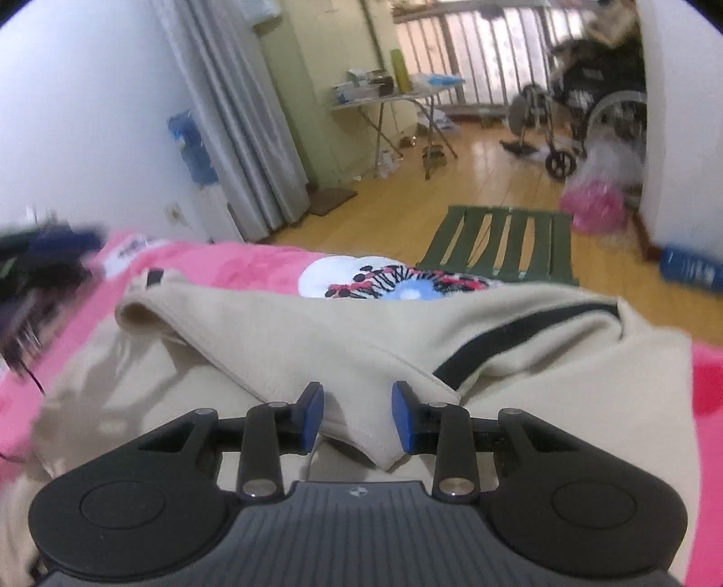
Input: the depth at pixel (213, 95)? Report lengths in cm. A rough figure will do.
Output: 106 centimetres
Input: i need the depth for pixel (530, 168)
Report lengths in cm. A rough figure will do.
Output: 137 centimetres
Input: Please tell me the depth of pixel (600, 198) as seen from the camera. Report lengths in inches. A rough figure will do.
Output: 33 inches
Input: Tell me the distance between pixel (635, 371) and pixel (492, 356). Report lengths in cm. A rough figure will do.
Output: 7 centimetres
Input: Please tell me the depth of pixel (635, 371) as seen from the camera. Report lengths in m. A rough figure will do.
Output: 0.12 metres
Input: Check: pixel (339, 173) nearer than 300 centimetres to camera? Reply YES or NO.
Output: YES
